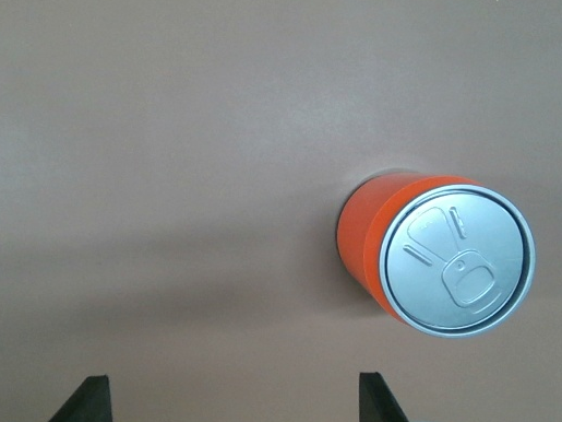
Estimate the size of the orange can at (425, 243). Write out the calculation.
Physical size: about 24.1 cm
Endpoints: (346, 204), (525, 294)
Size in pixels = sqrt((525 - 346)^2 + (294 - 204)^2) = 200 px
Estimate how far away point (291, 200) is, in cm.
63.2
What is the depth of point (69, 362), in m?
0.68
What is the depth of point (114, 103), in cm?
61.3
